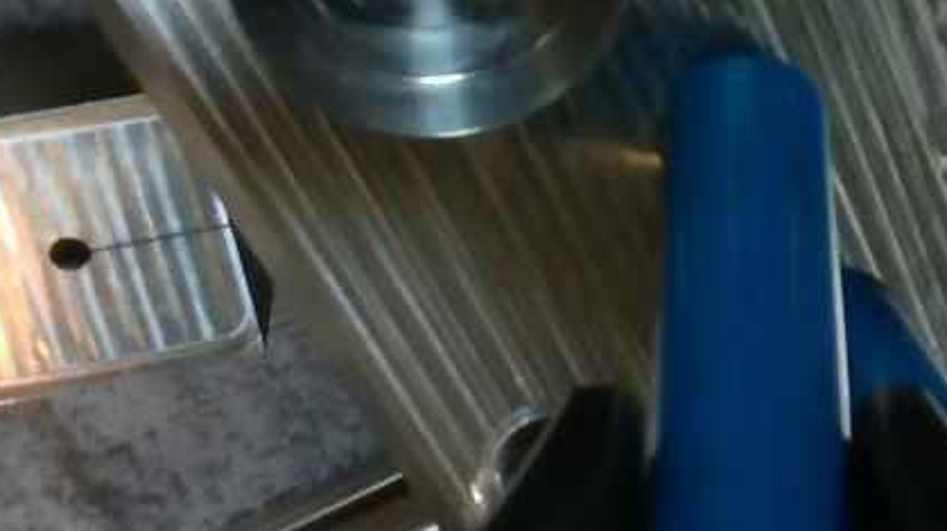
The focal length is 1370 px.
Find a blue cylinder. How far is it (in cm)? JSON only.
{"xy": [749, 498], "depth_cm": 9.7}
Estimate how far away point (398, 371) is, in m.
0.157
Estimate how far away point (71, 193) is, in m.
0.170
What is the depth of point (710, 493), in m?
0.098
